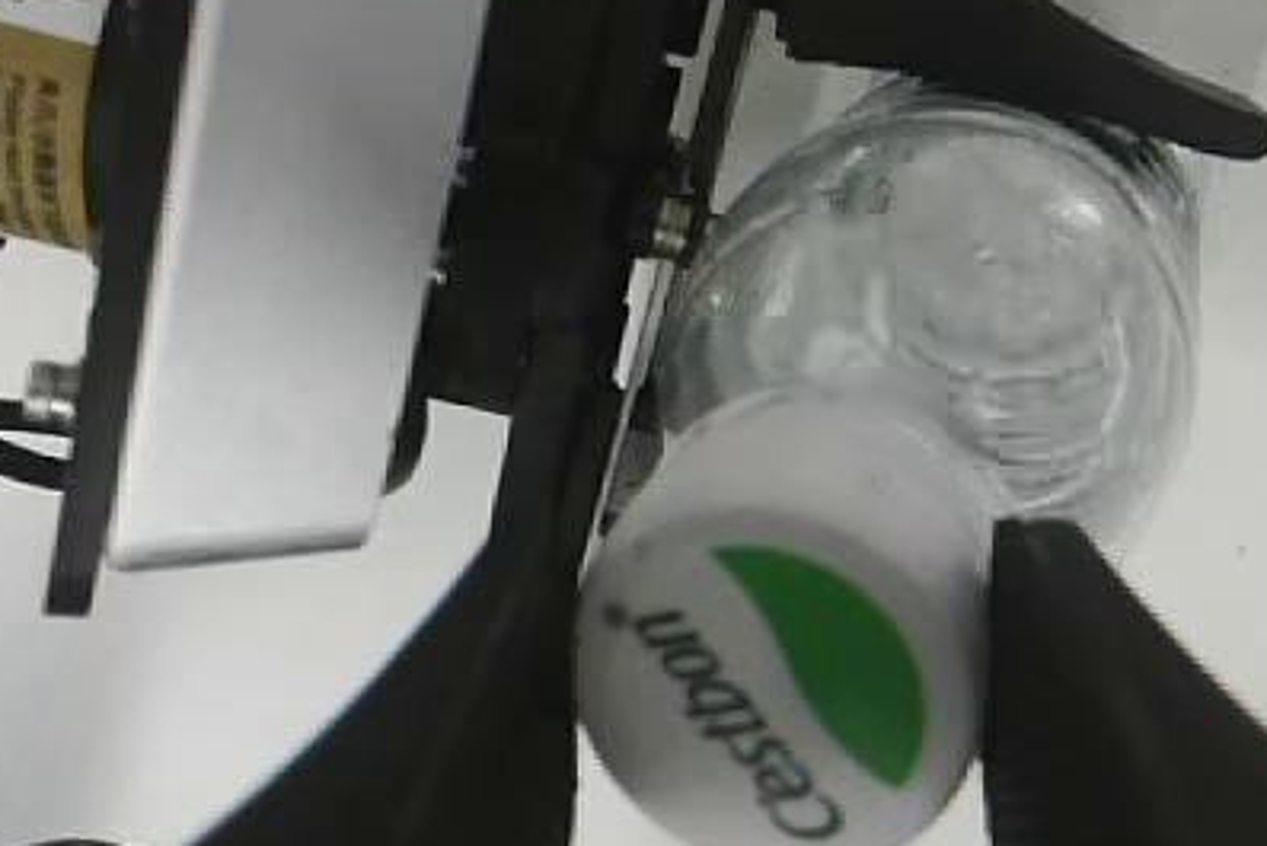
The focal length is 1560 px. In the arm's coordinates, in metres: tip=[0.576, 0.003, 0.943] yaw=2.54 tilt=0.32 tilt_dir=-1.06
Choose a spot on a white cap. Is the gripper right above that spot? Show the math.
White cap: pixel (780, 684)
Where the gripper would land: (788, 638)
Error right in the picture ≈ 0.001 m
Error up in the picture ≈ -0.001 m
Picture right, in the arm's axes = (cos(yaw), sin(yaw)) = (cos(2.54), sin(2.54)) = (-0.824, 0.566)
Picture up, in the arm's axes = (-sin(yaw), cos(yaw)) = (-0.566, -0.824)
Move = error right · picture right + error up · picture up = 0.001 · (-0.824, 0.566) + (-0.001) · (-0.566, -0.824) = (0.000, 0.001) m
Target = tip + move = (0.576, 0.003) + (0.000, 0.001) = (0.576, 0.004) m
Distance to move = √(0.000² + 0.001²) = 0.001 m
Lined up (within 0.02 m)? 0.001 < 0.02, so yes
